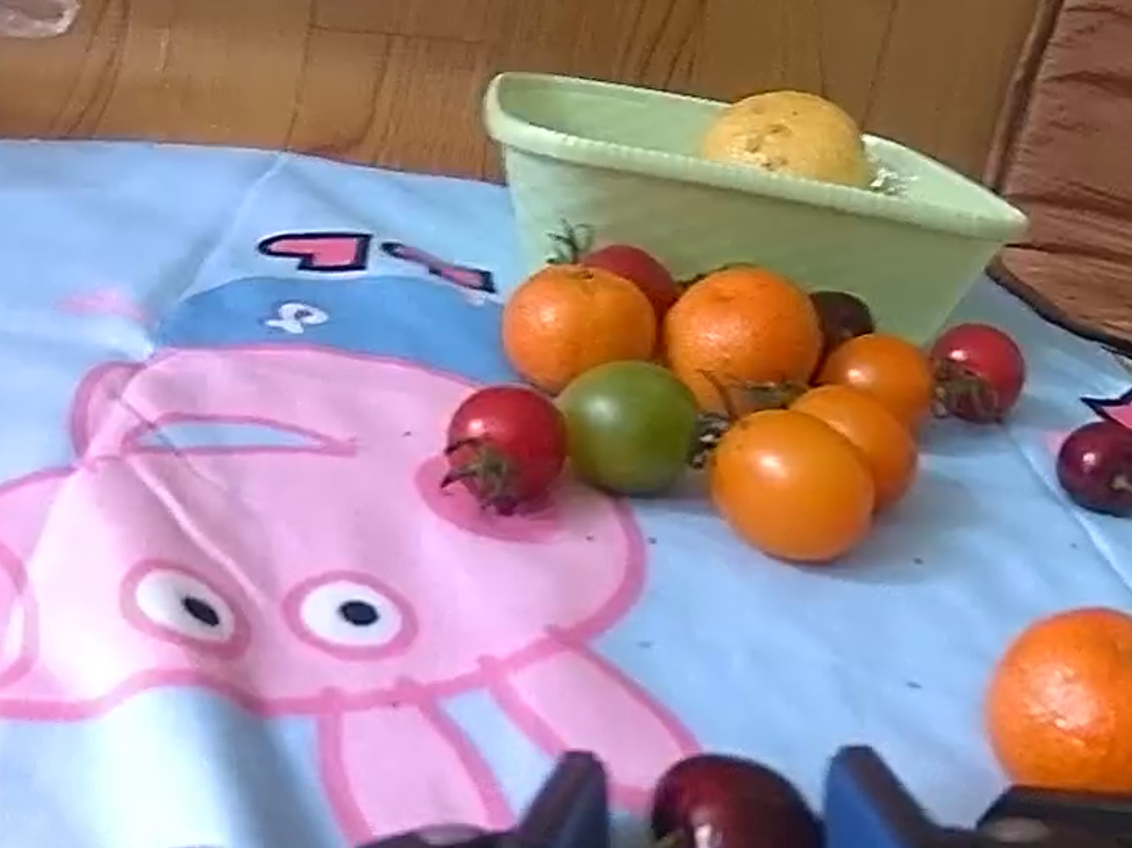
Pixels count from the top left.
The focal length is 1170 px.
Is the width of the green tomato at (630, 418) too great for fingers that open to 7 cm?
no
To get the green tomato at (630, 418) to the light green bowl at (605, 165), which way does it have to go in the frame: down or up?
up
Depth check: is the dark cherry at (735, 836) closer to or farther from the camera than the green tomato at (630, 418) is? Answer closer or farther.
closer
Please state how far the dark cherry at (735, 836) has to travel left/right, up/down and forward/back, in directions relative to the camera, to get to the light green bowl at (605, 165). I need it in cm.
4 cm to the left, 14 cm up and 16 cm forward
